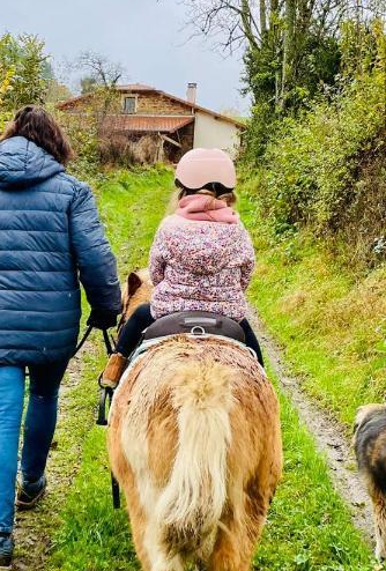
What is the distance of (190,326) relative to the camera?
2.97 m

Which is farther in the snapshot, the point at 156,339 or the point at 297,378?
the point at 297,378

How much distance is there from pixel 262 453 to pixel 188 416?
615 mm

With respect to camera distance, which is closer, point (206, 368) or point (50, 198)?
point (206, 368)

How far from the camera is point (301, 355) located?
7.30m

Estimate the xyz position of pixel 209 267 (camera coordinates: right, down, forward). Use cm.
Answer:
(8, -9, 309)

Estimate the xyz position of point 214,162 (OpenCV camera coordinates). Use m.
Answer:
(0.11, -0.64, 3.17)

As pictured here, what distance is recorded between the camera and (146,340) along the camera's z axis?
3030 mm

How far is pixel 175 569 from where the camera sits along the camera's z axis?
7.98 ft

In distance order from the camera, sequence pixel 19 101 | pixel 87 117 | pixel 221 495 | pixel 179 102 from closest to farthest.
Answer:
1. pixel 221 495
2. pixel 19 101
3. pixel 87 117
4. pixel 179 102

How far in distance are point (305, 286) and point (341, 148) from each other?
99.2 inches

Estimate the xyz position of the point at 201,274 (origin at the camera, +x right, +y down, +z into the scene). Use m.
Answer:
(0.04, -0.06, 3.12)

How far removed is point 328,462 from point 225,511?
8.89ft

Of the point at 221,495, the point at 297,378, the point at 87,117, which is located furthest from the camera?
the point at 87,117

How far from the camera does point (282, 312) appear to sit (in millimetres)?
8887

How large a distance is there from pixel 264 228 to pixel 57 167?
1016 cm

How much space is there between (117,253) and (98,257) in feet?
26.7

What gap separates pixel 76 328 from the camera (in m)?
3.68

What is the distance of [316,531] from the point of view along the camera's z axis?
3.89m

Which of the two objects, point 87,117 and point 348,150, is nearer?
point 348,150

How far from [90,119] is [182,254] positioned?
76.7 ft

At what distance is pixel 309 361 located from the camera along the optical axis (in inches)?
278

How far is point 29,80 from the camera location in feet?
56.2
